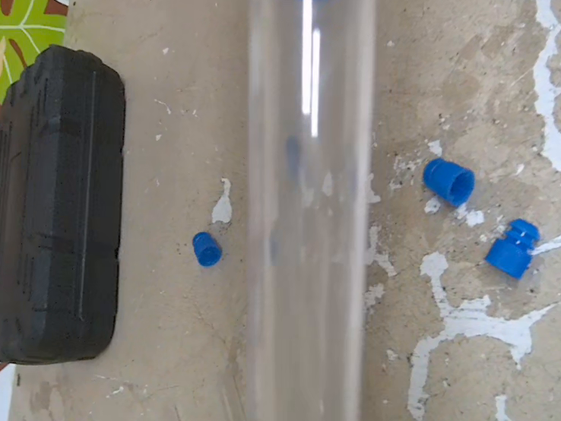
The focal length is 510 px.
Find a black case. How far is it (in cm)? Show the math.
Pixel: (54, 210)
Edges: (43, 362), (63, 47)
Size in pixels = √((63 - 43)² + (362 - 47)²) = 316 px
Physical size ≈ 24.0 cm
Depth = focal length × physical size / size in pixels = 510 × 24.0 / 316 = 38.7 cm
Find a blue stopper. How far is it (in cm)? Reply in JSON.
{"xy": [510, 254], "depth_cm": 20.4}
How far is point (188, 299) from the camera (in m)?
0.36
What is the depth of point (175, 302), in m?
0.37
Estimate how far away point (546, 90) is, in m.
0.22
